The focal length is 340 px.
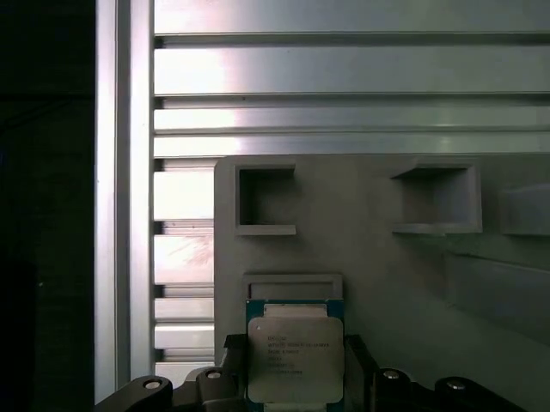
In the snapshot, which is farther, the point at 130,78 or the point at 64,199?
the point at 64,199

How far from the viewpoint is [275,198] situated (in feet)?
0.687

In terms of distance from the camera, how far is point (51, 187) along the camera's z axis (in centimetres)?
103.0

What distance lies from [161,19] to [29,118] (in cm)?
107.5

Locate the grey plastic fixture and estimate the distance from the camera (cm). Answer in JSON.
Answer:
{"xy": [369, 258], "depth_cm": 20.7}

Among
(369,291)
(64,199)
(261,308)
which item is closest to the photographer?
(261,308)

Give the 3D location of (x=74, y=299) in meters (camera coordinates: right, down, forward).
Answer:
(-0.599, 0.270, 1.018)

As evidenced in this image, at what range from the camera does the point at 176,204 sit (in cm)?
21.5

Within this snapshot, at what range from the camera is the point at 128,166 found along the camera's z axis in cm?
21.6

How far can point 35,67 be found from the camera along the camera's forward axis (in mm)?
1045

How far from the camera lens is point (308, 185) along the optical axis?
21.0 centimetres

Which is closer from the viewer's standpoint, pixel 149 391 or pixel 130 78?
pixel 149 391

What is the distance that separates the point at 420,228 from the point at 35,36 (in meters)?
1.317

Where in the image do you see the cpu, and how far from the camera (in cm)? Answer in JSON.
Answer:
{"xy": [294, 356], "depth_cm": 14.7}

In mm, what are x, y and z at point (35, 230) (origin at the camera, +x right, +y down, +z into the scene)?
(-722, 64, 1025)

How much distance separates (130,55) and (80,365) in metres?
1.092

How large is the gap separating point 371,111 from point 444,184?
65 millimetres

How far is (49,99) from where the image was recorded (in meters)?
1.042

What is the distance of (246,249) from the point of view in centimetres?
20.8
